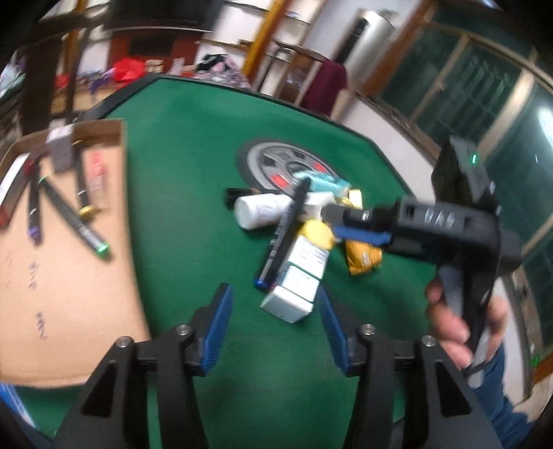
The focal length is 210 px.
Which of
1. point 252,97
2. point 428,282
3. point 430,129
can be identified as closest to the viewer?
point 428,282

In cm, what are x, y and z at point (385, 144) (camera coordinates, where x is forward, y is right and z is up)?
(147.5, 89.8, 72.5)

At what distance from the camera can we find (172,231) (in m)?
0.201

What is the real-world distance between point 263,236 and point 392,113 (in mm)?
1893

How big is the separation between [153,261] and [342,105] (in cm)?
228.8

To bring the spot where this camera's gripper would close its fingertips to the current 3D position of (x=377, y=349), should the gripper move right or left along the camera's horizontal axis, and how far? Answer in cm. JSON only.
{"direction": "right", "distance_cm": 3.8}

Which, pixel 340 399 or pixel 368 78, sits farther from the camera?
pixel 368 78

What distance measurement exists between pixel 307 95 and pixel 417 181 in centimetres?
93.0

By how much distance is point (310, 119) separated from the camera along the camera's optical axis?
0.625 m

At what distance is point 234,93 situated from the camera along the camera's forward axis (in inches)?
21.31

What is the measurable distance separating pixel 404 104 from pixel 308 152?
1699 millimetres

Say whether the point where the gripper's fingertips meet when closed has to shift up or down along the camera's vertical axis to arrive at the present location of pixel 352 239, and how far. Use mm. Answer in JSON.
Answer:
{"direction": "up", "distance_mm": 28}

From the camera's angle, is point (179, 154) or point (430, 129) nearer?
point (179, 154)

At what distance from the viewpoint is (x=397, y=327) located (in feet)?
0.769

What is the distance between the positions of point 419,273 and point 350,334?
1.169 ft

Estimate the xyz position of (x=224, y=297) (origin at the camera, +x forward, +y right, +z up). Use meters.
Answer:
(0.100, -0.025, -0.032)

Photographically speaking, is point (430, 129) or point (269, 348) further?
point (430, 129)

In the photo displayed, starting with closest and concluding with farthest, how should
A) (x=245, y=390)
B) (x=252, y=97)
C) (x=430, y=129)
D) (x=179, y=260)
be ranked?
(x=245, y=390), (x=179, y=260), (x=252, y=97), (x=430, y=129)

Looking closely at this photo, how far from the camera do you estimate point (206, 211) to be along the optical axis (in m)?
0.234

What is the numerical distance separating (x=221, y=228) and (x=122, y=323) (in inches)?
5.64

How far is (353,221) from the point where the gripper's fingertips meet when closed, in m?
0.082

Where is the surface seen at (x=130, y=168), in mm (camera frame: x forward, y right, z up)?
(225, -194, 87)

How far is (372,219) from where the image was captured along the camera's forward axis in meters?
0.149

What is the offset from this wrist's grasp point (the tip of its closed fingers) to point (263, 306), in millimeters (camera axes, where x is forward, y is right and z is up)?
(54, -11, -31)

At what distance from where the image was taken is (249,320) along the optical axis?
0.178 meters

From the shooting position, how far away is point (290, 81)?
3.537 ft

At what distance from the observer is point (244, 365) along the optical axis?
0.493 ft
